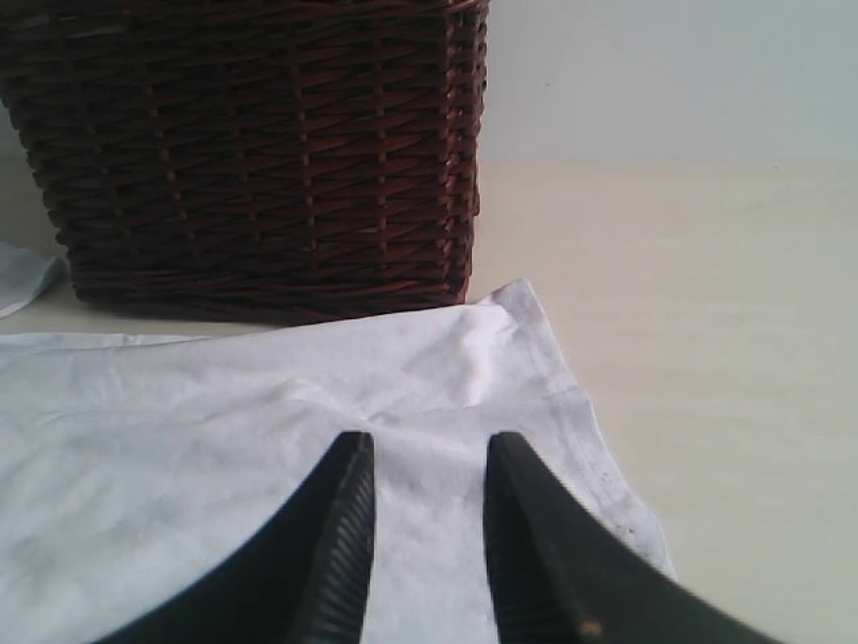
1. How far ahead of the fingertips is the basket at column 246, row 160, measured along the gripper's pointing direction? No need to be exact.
29 centimetres along the approach axis.
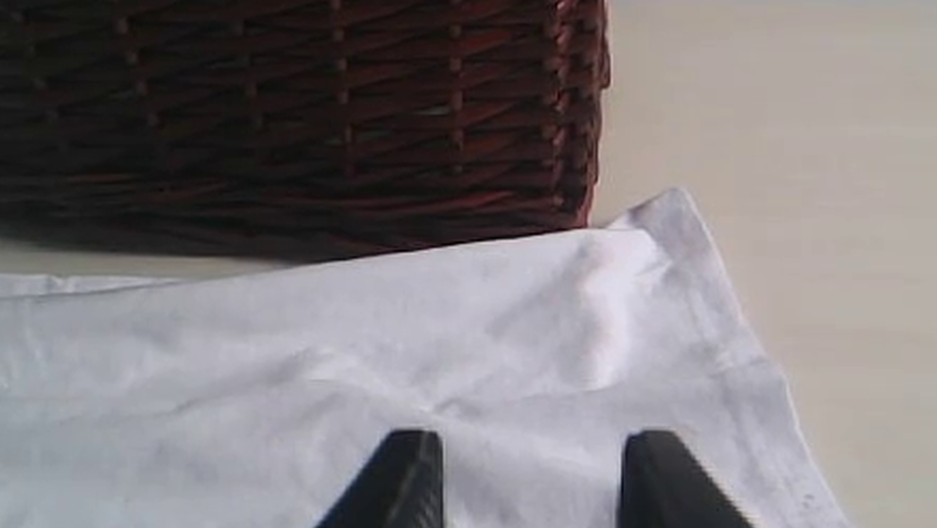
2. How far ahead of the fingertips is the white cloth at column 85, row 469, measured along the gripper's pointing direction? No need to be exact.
20 centimetres along the approach axis.
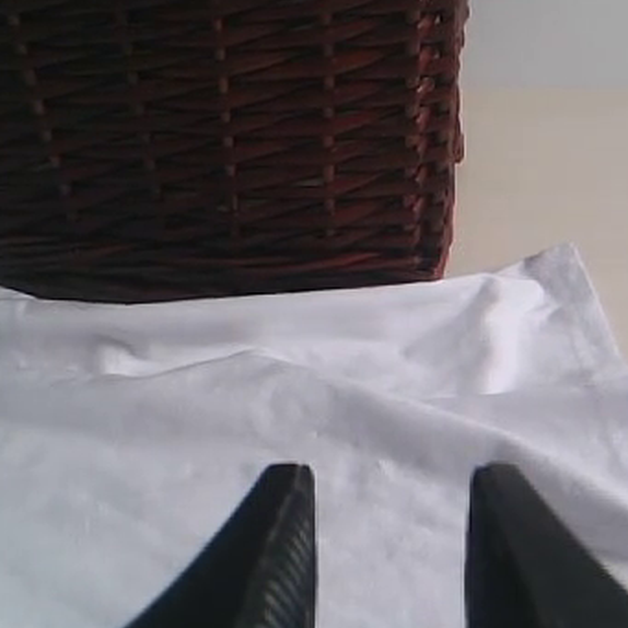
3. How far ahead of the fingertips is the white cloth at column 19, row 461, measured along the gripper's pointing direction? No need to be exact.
22 centimetres along the approach axis.
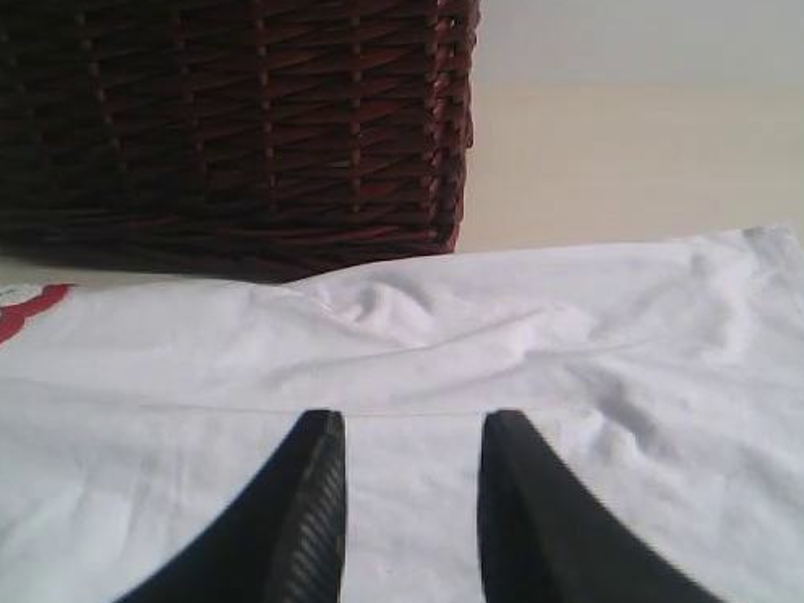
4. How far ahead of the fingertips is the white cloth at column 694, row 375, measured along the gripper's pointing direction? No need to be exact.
24 centimetres along the approach axis.
